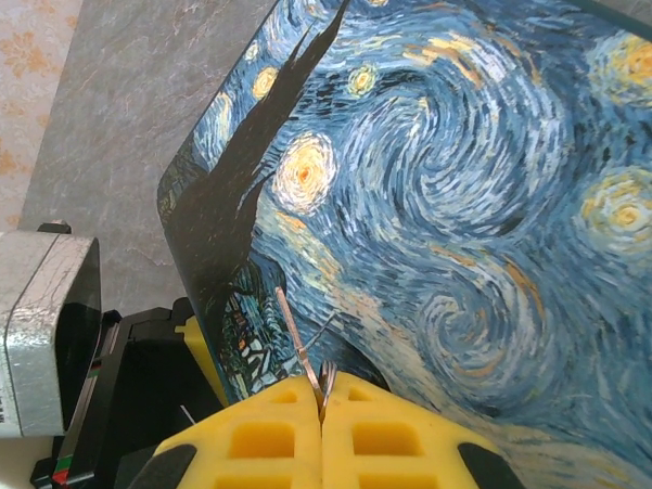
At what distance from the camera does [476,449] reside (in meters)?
0.064

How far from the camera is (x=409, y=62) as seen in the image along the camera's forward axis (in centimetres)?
10.4

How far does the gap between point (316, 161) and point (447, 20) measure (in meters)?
0.048

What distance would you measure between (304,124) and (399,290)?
2.25 inches

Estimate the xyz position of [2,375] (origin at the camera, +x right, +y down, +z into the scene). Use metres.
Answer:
(-0.077, 0.031, 0.101)

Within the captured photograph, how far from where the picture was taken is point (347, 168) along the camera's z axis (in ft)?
0.369

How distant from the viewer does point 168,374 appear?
0.172m

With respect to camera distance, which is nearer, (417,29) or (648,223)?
(648,223)

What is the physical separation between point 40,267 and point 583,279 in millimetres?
122

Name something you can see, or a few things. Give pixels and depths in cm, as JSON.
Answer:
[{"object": "key", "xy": [298, 344], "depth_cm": 10.7}]

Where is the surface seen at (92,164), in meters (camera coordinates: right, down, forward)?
(-0.228, -0.079, 0.410)

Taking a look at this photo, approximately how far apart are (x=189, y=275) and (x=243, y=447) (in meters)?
0.087

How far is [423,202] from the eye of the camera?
9.8cm

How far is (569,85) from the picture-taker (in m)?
0.080

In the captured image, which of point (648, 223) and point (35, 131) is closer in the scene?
point (648, 223)

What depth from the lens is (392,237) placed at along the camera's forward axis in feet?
0.335

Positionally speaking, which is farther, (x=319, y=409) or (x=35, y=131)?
(x=35, y=131)

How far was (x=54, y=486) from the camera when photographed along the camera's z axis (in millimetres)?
127
